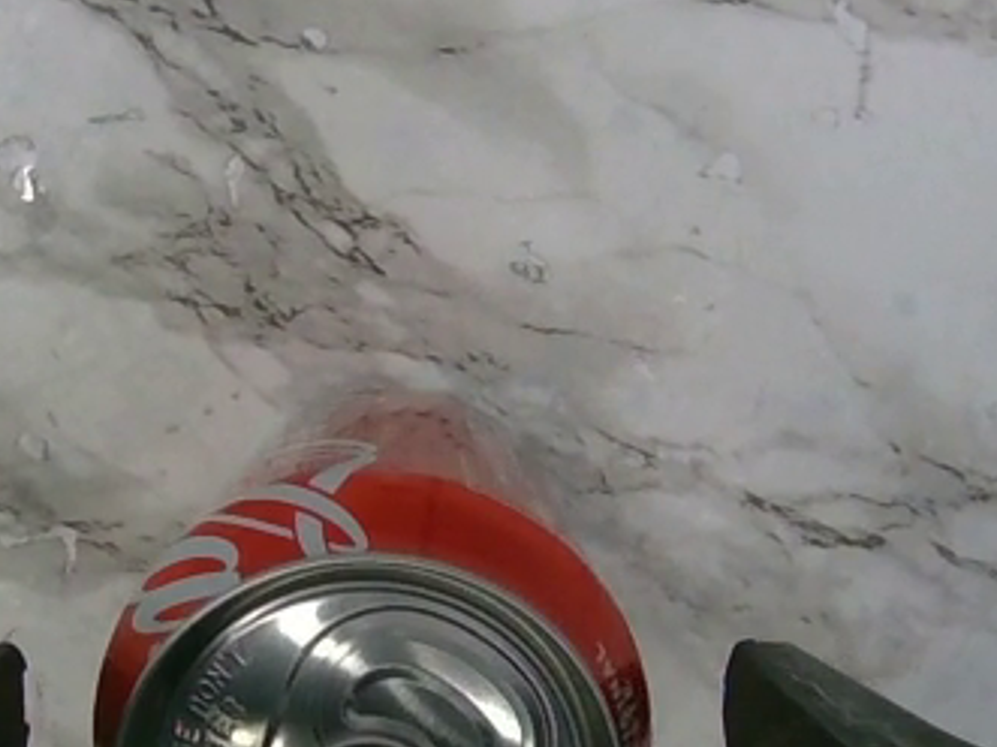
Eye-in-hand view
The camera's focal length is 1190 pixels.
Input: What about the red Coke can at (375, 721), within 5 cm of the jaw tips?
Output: Yes
